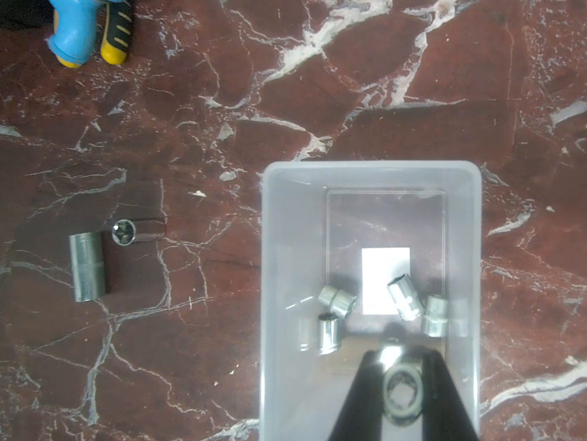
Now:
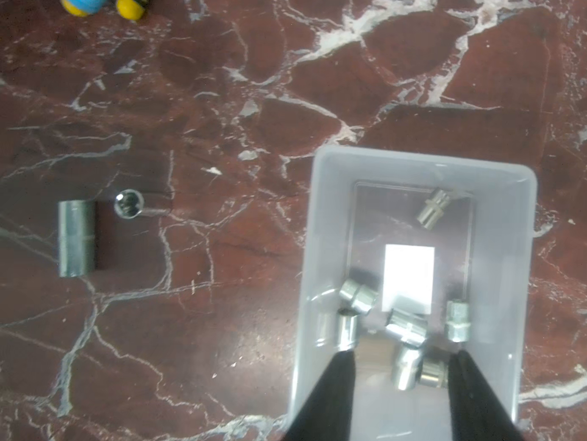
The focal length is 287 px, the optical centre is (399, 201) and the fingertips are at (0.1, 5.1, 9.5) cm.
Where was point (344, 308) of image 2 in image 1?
[325, 313]
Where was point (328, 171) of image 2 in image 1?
[281, 187]
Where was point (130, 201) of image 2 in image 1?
[128, 229]
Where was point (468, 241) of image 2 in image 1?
[443, 238]
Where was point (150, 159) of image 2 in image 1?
[144, 189]
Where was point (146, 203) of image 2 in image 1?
[140, 229]
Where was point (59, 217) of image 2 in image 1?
[71, 249]
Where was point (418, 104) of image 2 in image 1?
[383, 107]
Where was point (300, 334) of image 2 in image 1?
[264, 344]
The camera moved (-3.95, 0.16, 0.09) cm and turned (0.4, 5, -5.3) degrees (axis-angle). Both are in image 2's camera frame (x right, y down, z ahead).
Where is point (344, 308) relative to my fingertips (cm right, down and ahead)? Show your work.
In image 1: (325, 313)
Lens distortion: small
Without the rotation = (325, 313) rotated by (-0.4, -5, 5.3) degrees = (287, 310)
Shift in x = 287 - 344 = -57 px
Pixels from centre = 287 - 399 = -112 px
Depth = (focal length * move right - pixels from centre * move ahead) / shift = (287 * (-3.95) - (-112) * 0.09) / (-57) = (-1133.65 - (-10.08)) / (-57) = -1123.57 / (-57) = 19.7 cm
Right of the camera ≈ -3.8 cm
Down from the camera ≈ 6.8 cm
Offset = (right, down, depth) - fingertips = (-3.8, 6.8, 19.7) - (0.1, 5.1, 9.5) = (-3.9, 1.7, 10.2) cm
Between the fingers? no
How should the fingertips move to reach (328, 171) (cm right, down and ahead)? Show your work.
In image 1: (281, 187)
Lens distortion: small
Without the rotation = (281, 187) rotated by (-0.4, -5, 5.3) degrees = (252, 176)
Shift in x = 252 - 328 = -76 px
Pixels from centre = 252 - 399 = -147 px
Depth = (focal length * move right - pixels from centre * move ahead) / shift = (287 * (-3.95) - (-147) * 0.09) / (-76) = (-1133.65 - (-13.23)) / (-76) = -1120.42 / (-76) = 14.7 cm
Right of the camera = (x - centre x) * depth / focal length = (328 - 399) * 14.7 / 287 = -3.6 cm
Down from the camera = (y - centre y) * depth / focal length = (171 - 201) * 14.7 / 287 = -1.5 cm
Offset = (right, down, depth) - fingertips = (-3.6, -1.5, 14.7) - (0.1, 5.1, 9.5) = (-3.7, -6.6, 5.2) cm
Between the fingers? no
